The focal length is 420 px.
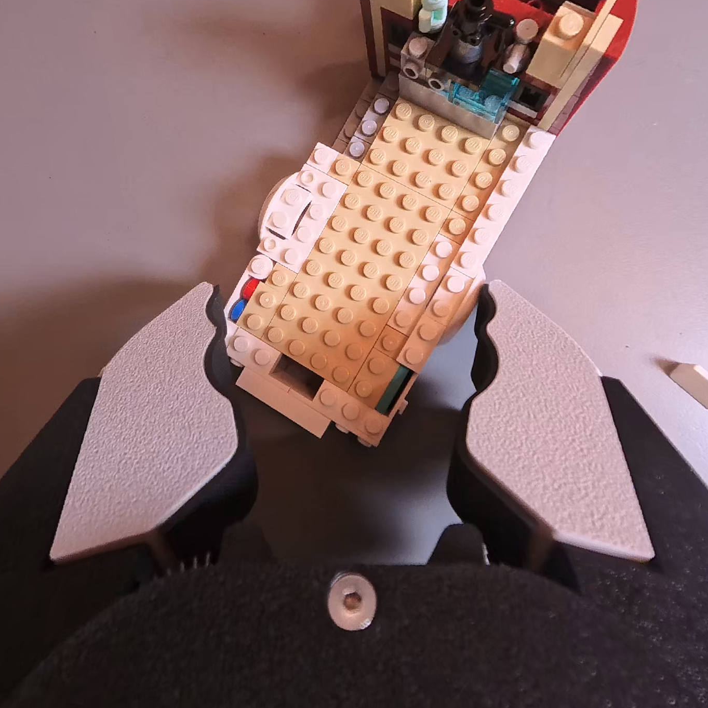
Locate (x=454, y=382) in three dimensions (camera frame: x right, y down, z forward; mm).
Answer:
(35, 9, 146)

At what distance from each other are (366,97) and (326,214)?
1.78 inches

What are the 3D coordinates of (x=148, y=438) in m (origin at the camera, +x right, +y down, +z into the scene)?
(-0.036, 0.014, 0.076)

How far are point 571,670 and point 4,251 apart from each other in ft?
0.707

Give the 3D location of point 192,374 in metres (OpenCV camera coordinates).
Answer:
(-0.034, 0.004, 0.090)

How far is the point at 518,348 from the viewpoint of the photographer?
0.318ft

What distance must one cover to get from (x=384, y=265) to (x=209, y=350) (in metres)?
0.060

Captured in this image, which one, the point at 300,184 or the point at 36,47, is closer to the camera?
the point at 300,184

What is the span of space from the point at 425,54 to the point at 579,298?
0.090m

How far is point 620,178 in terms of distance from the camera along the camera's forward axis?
135 mm

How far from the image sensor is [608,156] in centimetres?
13.5

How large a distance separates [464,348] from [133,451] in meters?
0.105

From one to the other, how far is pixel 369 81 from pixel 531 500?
5.31 inches

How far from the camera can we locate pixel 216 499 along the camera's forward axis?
7.1cm

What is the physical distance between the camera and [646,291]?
136 millimetres

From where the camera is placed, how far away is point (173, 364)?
0.301ft

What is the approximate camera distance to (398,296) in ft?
0.420

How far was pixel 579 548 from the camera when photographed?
6.3 cm

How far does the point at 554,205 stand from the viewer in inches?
5.43
